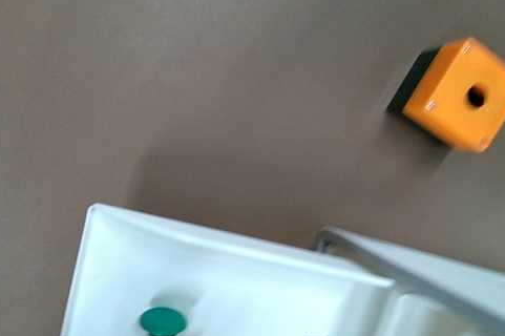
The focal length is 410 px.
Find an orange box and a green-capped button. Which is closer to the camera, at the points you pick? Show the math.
Orange box: pixel (466, 95), depth ≈ 36.8 cm
Green-capped button: pixel (163, 322), depth ≈ 32.7 cm
Comparison: 32.7 < 36.8
Closer to the camera: green-capped button
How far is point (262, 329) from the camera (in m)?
0.362
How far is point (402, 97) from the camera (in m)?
0.406
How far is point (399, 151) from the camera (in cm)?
42.8
